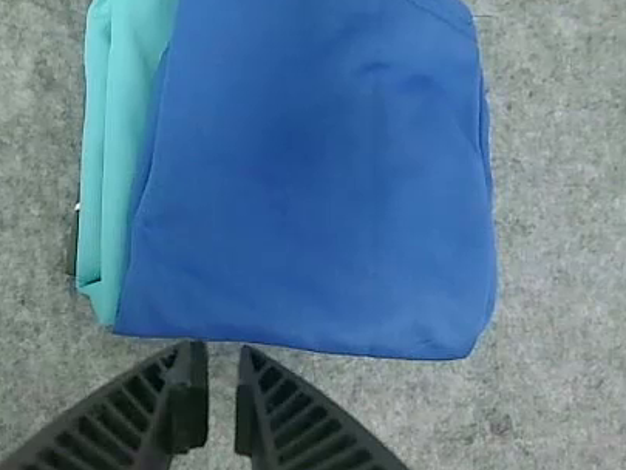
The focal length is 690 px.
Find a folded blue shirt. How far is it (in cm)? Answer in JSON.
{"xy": [316, 139], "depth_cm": 27.6}
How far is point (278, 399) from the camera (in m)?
0.120
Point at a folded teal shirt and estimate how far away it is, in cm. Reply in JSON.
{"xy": [112, 112], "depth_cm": 26.6}
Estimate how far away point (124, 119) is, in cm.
26.6
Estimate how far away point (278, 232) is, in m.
0.273
